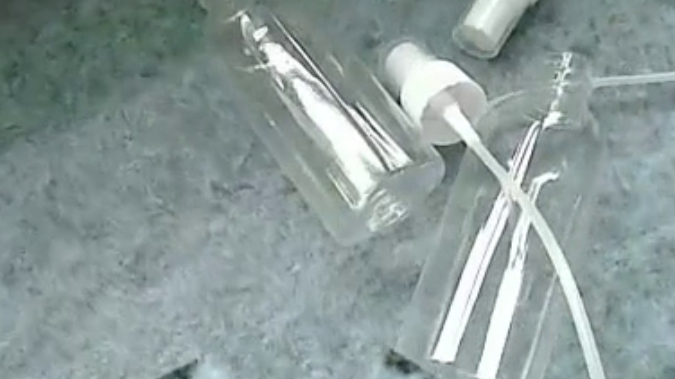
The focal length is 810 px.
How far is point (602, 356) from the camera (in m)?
0.254
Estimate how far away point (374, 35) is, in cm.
30.6
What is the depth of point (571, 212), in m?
0.270
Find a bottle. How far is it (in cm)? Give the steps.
Location: (356, 157)
Opposite edges: (256, 129), (352, 57)
Apparent size = sqrt((352 - 256)^2 + (129 - 57)^2) = 120 px
Physical size ≈ 4.5 cm
Distance = focal length * physical size / apparent size = 810 * 4.5 / 120 = 30.4 cm
